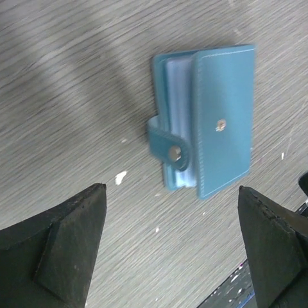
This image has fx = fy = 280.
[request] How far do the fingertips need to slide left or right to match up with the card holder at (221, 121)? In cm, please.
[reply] right by 3.5
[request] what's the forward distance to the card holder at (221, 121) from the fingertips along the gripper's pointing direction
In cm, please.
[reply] 6.0
